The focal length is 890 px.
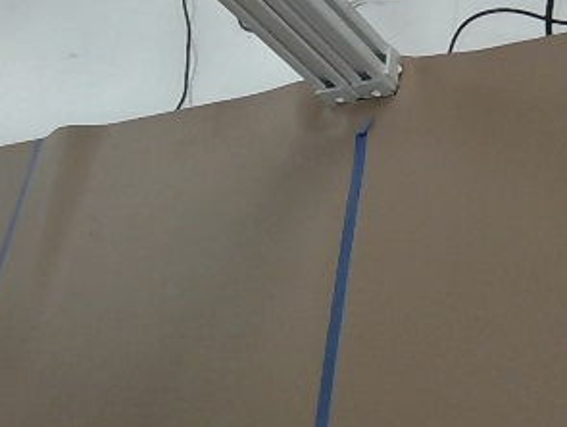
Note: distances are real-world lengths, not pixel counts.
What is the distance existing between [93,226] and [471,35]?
37.9 centimetres

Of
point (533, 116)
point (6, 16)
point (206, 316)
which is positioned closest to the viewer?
point (533, 116)

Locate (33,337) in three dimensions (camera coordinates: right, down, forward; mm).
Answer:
(-213, 105, 796)

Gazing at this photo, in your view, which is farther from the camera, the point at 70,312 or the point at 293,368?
the point at 70,312

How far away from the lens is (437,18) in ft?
2.670

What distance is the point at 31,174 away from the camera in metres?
0.904

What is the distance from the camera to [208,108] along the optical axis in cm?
78.4

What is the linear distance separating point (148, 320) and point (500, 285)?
0.298 meters

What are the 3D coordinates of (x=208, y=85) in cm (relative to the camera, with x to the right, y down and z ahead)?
(-8.2, -14.0, 97.1)

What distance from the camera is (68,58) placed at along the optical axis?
1162 millimetres

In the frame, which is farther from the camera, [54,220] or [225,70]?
[225,70]

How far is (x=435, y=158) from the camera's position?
0.617m

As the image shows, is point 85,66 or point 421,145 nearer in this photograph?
point 421,145

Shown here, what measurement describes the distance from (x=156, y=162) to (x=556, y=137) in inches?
14.56

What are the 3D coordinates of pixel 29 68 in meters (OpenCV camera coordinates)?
(-0.338, -0.195, 1.207)

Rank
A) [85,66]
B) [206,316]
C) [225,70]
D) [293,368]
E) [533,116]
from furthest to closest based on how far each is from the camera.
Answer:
[85,66]
[225,70]
[206,316]
[293,368]
[533,116]

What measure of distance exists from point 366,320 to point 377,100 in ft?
0.560

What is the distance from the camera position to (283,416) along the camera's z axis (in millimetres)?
607

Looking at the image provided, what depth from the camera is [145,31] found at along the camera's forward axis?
1085mm

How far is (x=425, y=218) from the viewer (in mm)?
601

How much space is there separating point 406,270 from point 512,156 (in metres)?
0.103

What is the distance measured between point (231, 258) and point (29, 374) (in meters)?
0.216

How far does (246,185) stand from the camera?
0.717 metres
